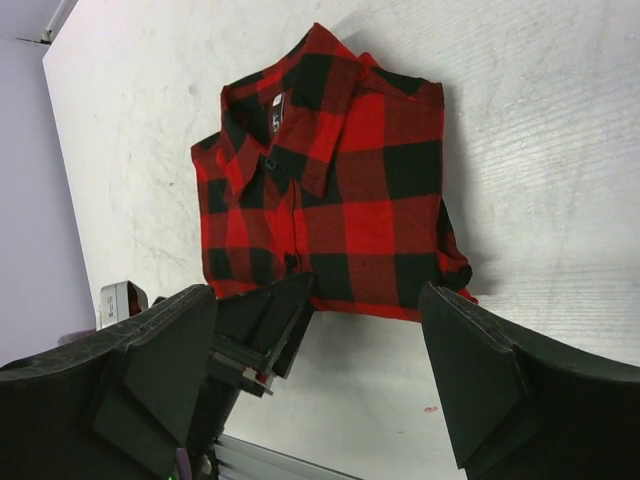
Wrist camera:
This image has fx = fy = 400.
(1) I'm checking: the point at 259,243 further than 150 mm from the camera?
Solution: yes
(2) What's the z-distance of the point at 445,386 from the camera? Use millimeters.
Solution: 122 mm
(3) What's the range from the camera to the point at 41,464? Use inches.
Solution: 2.4 in
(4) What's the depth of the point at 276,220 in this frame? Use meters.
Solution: 0.342 m
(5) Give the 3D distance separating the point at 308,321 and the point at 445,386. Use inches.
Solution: 9.9 in
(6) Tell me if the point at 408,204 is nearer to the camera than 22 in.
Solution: yes
